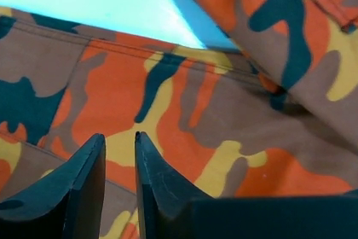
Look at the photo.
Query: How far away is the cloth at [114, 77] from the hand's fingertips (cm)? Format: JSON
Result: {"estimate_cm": 15.3}
